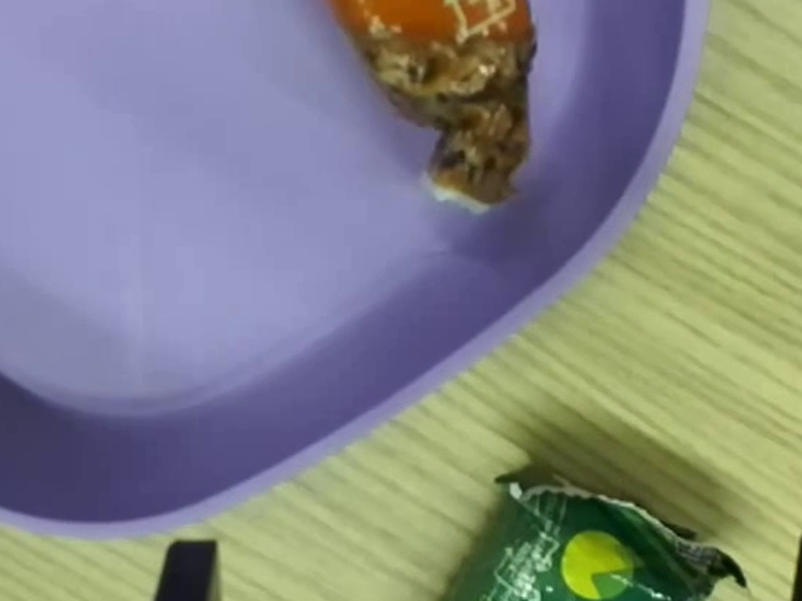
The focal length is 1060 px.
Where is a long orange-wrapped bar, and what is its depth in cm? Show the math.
Position in the image: (430, 3)
Edge pixels: (379, 83), (526, 0)
Size in pixels = sqrt((526 - 379)**2 + (83 - 0)**2) = 169 px
Actual size ~ 2.4 cm
Depth = focal length * actual size / size in pixels = 1060 * 2.4 / 169 = 15.1 cm
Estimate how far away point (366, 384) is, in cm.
20.2
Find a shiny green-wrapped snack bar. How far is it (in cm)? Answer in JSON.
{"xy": [585, 582], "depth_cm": 20.6}
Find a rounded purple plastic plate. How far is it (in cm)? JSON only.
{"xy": [28, 167], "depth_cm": 21.7}
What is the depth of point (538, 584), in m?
0.208
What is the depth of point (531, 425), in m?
0.221
